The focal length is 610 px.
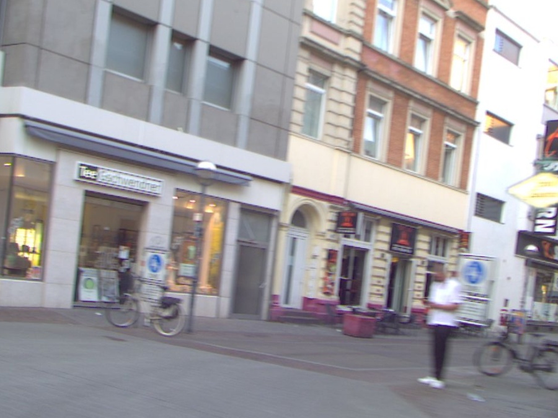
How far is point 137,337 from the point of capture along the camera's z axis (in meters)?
11.7

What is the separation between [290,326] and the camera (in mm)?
18544

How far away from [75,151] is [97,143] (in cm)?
56

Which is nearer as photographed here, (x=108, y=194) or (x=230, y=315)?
(x=108, y=194)

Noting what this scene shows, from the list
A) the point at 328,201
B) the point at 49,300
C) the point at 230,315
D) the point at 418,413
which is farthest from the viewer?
the point at 328,201

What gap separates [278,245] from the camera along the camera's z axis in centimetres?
1909

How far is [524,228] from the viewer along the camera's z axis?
2888 centimetres

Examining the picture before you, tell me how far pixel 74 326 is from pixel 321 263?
975 centimetres

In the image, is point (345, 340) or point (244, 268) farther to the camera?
point (244, 268)

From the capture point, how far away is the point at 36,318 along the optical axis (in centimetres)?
1269

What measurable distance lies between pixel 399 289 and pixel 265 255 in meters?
7.86

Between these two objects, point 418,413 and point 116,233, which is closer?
point 418,413

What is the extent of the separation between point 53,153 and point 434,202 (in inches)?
605

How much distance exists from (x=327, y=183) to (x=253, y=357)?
10173 millimetres

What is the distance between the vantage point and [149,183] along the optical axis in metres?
15.8

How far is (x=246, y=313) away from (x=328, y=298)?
3.33 meters

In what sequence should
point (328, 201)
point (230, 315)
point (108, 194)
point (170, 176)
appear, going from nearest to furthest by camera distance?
point (108, 194) < point (170, 176) < point (230, 315) < point (328, 201)

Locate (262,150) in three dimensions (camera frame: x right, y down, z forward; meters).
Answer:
(-0.49, -1.64, 18.56)

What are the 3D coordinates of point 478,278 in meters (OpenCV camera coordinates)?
(3.34, 1.12, 10.21)

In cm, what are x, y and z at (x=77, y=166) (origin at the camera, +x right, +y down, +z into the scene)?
(-474, -95, 1458)

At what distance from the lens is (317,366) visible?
10.4m

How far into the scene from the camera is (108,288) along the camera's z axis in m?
15.6

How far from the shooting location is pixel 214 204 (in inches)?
713
